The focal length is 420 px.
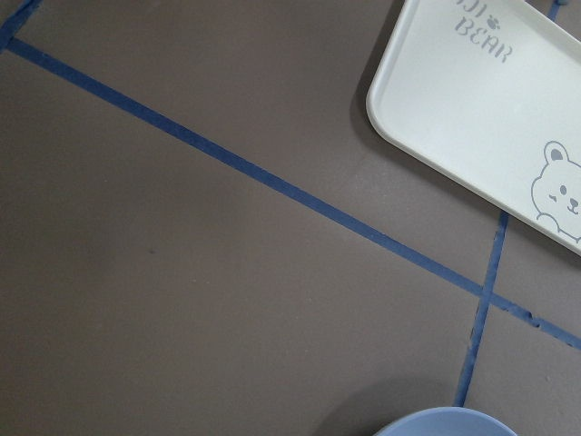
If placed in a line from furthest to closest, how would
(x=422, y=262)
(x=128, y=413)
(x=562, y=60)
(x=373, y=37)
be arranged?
1. (x=562, y=60)
2. (x=373, y=37)
3. (x=422, y=262)
4. (x=128, y=413)

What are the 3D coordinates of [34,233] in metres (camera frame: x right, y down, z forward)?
(-0.155, 0.008, 0.254)

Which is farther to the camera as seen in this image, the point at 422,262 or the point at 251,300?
the point at 422,262

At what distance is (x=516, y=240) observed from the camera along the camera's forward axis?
1.224 ft

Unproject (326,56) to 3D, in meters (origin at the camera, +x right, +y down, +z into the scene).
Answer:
(0.029, -0.134, 0.346)

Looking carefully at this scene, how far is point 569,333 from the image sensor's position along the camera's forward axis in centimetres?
37.2

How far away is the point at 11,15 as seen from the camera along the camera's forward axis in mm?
273

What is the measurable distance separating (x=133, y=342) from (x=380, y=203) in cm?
20.4

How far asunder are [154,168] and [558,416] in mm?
380

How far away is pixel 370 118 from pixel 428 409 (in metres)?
0.219

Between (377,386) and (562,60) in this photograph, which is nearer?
(377,386)

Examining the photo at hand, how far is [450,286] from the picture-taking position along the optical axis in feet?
1.121

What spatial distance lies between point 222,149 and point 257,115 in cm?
3.9

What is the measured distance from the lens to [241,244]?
293 mm

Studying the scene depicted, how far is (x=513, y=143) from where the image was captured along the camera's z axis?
0.391 meters

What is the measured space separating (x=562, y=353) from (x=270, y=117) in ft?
1.051

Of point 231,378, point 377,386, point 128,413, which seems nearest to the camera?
point 128,413

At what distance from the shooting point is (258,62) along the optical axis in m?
0.325

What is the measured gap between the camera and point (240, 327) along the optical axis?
282 millimetres

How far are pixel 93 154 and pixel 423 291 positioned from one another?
25.9cm

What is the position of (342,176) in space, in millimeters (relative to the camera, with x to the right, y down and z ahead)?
(40, -34, 329)

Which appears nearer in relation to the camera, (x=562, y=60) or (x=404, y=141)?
(x=404, y=141)

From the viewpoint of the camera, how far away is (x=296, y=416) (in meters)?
0.283
